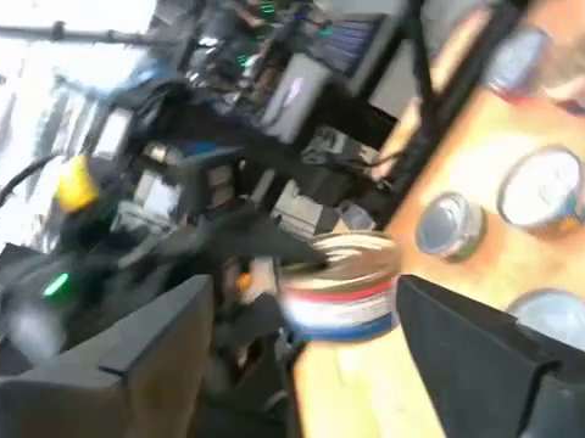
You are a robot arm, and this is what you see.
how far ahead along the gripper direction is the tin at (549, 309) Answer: 7.1 inches
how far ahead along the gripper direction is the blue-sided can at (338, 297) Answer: 4.1 inches
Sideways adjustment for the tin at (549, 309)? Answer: 8.3 inches right
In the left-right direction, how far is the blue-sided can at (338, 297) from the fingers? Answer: 1.0 inches right
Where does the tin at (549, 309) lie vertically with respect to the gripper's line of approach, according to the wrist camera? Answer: 4.7 inches down
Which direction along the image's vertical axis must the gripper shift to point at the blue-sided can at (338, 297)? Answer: Down
